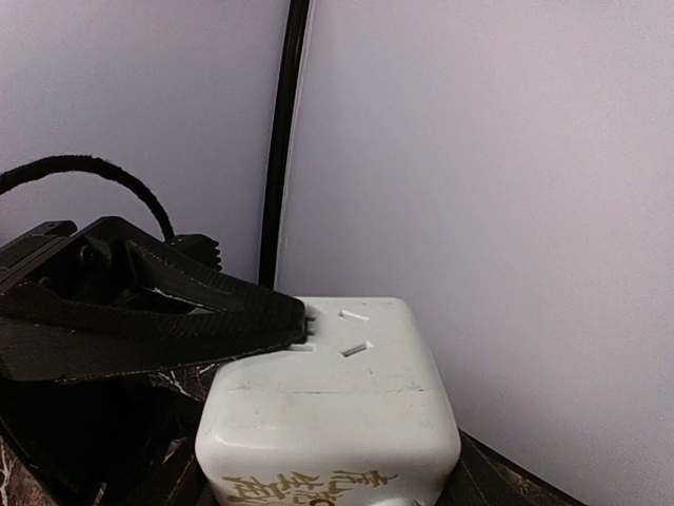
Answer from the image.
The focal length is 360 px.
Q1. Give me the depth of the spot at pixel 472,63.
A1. About 460 mm

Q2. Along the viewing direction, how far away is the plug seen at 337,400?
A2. About 73 mm

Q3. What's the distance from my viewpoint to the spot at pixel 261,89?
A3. About 702 mm

